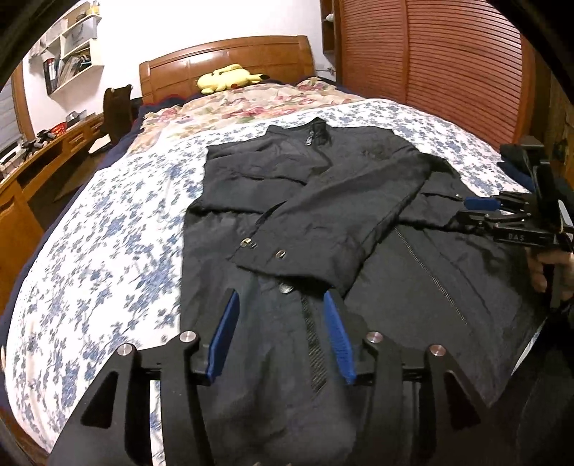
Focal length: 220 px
- camera-to-point at (429,80) distance: 63.0 cm
- Euclidean the point at (289,252)–the point at (137,295): 18.4 cm
- the point at (141,317) depth value: 19.4 cm
- the point at (137,295) z-depth: 21.7 cm
- farther item, the point at (285,233) vs the point at (264,148): the point at (264,148)
- range to the point at (289,252): 22.1 cm
- the point at (264,148) → the point at (285,233) length: 28.9 cm
- the point at (287,364) observed depth: 14.3 cm
